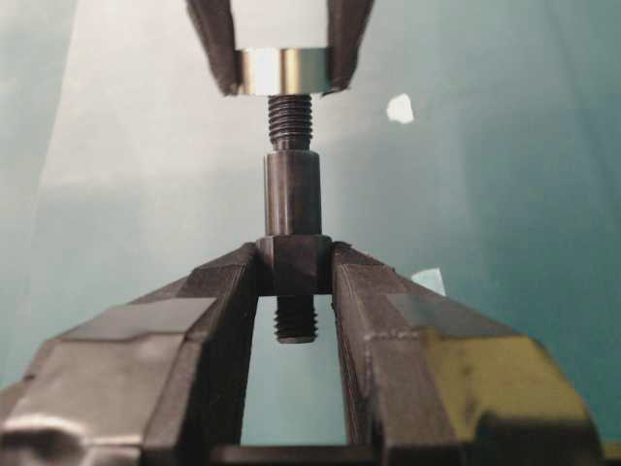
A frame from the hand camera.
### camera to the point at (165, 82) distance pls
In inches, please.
The depth is 12.9in.

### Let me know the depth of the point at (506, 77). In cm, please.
Maybe 28.6cm.

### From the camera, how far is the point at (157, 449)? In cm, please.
Estimated at 7.8cm.

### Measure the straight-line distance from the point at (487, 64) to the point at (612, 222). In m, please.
approx 0.095m

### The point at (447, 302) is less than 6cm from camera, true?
no

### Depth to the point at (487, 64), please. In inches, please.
Depth: 11.5in.

